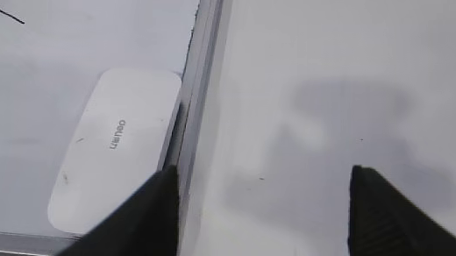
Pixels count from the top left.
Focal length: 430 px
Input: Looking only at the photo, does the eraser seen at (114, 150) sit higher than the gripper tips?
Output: Yes.
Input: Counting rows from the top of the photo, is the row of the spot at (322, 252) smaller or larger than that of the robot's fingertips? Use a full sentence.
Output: The row number is larger for the spot at (322, 252).
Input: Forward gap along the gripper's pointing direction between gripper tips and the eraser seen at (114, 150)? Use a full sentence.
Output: Moving straight along its axis, the tool tip reaches the level of the eraser seen at (114, 150) after 15.6 centimetres.
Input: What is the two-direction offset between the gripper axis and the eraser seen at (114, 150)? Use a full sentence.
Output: In the end effector's frame, pointing the fingers straight at the eraser seen at (114, 150) calls for a shift of 9.7 centimetres to the left and 7.4 centimetres down.
